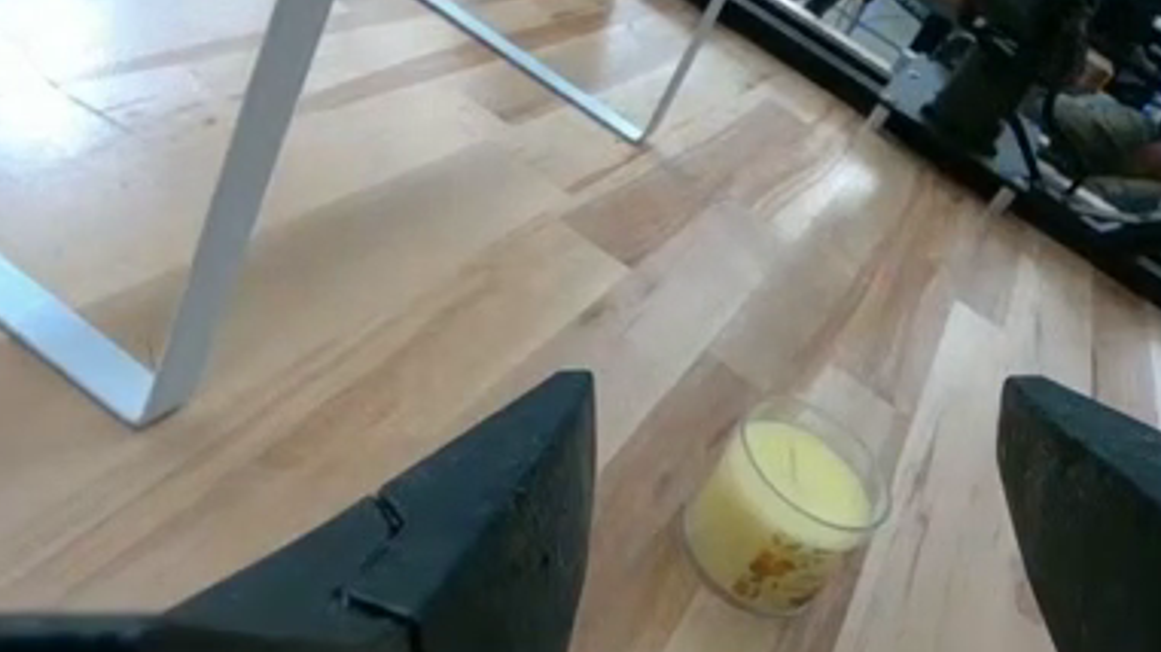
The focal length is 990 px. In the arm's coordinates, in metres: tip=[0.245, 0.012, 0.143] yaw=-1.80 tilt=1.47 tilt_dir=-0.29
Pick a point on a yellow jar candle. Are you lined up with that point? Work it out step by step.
Yellow jar candle: at (787, 513)
Spot straight below the gripper: below the image
Gap right in the image ≈ 0.075 m
Gap up in the image ≈ 0.133 m
Image right, in the arm's axes = (cos(yaw), sin(yaw)) = (cos(-1.80), sin(-1.80)) = (-0.227, -0.974)
Image up, in the arm's axes = (-sin(yaw), cos(yaw)) = (0.974, -0.227)
Move = gap right × image right + gap up × image up = 0.075 × (-0.227, -0.974) + 0.133 × (0.974, -0.227) = (0.113, -0.103) m
Target = tip + move = (0.245, 0.012) + (0.113, -0.103) = (0.358, -0.091) m
Distance to move = √(0.113² + (-0.103)²) = 0.153 m
Lined up (within 0.02 m)? 0.153 ≥ 0.02, so no
